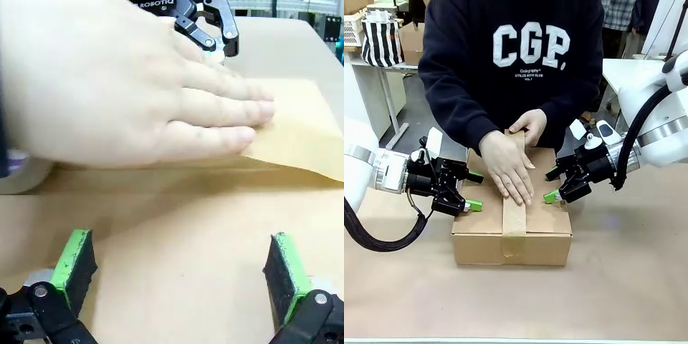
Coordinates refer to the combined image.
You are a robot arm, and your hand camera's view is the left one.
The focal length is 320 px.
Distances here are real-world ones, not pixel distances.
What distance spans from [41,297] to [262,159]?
14.8 cm

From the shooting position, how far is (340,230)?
0.528 ft

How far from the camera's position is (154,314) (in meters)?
0.14

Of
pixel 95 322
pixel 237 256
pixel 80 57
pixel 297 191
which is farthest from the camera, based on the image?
pixel 297 191

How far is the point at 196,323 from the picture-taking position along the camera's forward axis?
132mm

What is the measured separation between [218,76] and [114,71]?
0.07m

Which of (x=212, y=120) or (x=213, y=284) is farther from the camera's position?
(x=212, y=120)

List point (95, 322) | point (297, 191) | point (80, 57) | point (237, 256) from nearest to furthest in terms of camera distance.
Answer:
point (80, 57), point (95, 322), point (237, 256), point (297, 191)

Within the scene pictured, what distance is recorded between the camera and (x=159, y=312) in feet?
0.45

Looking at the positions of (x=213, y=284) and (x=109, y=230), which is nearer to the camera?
(x=213, y=284)

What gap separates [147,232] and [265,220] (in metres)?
0.07

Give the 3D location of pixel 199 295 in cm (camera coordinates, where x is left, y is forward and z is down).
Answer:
(-1.3, 14.2, 5.7)

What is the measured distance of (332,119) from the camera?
0.23 meters

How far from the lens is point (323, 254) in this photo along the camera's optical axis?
5.89 inches

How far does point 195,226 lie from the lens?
0.17 meters

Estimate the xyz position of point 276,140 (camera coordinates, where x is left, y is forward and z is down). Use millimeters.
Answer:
(-70, 209, -21)

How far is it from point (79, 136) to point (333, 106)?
16.72 inches

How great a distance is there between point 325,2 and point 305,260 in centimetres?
159.8

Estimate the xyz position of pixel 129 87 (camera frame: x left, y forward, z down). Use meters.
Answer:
(0.017, 0.129, -0.035)

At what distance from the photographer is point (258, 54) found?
0.56m

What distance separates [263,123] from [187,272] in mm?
121

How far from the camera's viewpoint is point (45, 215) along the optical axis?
0.608 feet
